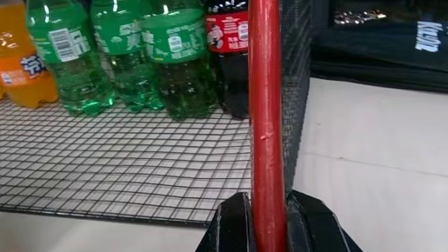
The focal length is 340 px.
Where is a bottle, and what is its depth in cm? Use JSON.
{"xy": [57, 23], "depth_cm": 34.3}
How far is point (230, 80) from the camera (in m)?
0.342
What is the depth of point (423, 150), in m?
0.276
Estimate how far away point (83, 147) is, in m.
0.341
